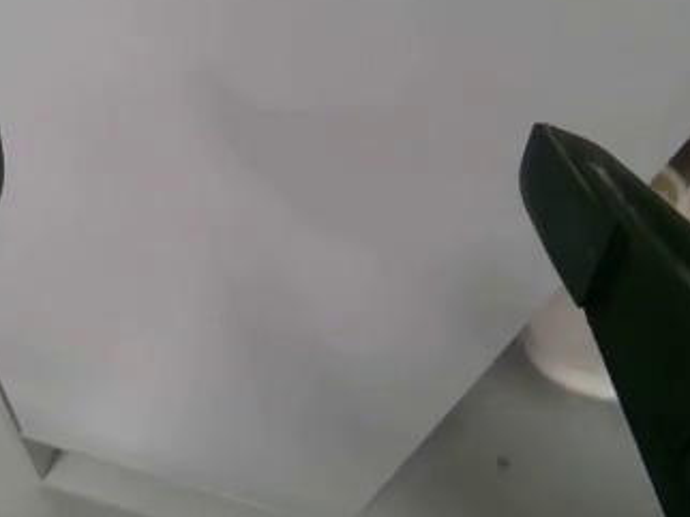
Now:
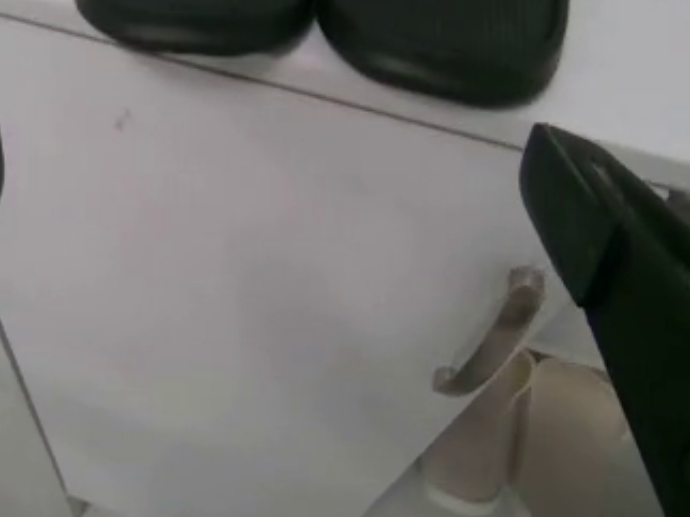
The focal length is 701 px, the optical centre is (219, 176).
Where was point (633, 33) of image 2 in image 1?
out of view
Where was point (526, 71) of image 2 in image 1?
out of view
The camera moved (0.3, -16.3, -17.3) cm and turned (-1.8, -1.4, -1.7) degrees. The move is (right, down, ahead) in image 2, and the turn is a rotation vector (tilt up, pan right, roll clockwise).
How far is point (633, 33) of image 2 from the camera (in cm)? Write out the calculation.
Match in image 1: out of view, so can't triangulate
Depth ≈ 28.5 cm
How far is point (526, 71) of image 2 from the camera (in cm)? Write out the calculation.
Match in image 1: out of view, so can't triangulate
Depth ≈ 24.1 cm
